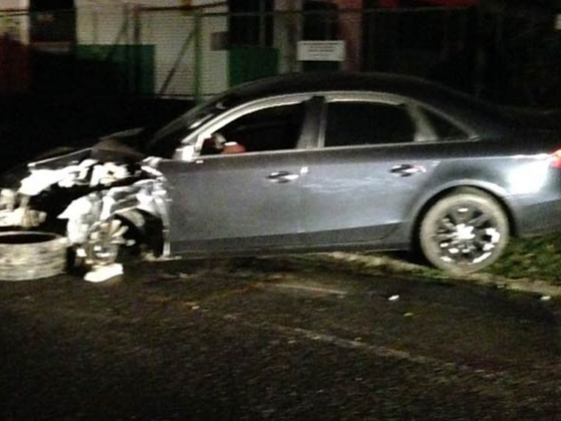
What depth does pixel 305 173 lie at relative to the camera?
803cm

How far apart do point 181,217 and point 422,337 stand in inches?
88.3

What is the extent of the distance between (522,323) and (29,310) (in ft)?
10.8

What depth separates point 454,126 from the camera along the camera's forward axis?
820 centimetres

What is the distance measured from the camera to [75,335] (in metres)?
6.66

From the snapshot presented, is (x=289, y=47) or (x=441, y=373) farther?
(x=289, y=47)

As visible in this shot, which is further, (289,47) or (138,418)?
(289,47)

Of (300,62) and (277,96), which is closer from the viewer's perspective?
(277,96)

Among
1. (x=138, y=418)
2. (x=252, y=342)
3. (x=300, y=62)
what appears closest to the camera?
(x=138, y=418)

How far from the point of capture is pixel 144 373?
594 centimetres

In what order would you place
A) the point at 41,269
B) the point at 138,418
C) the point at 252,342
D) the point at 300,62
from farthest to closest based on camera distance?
1. the point at 300,62
2. the point at 41,269
3. the point at 252,342
4. the point at 138,418

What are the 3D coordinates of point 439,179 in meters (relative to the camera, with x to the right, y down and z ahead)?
(1.19, -0.23, 8.11)

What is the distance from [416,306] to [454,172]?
119 cm

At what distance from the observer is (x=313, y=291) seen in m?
7.85

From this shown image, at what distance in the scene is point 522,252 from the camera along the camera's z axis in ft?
29.1

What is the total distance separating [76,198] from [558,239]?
159 inches

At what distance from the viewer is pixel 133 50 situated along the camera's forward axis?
56.7 feet

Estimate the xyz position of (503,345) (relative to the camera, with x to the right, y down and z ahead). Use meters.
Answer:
(1.36, 0.82, 6.58)

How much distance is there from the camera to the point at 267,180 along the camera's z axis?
8.02 m

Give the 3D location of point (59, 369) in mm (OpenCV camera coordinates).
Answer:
(-1241, 893, 6001)

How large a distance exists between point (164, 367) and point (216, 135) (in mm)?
2601

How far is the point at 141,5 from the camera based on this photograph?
795 inches

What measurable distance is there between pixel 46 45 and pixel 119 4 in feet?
5.21
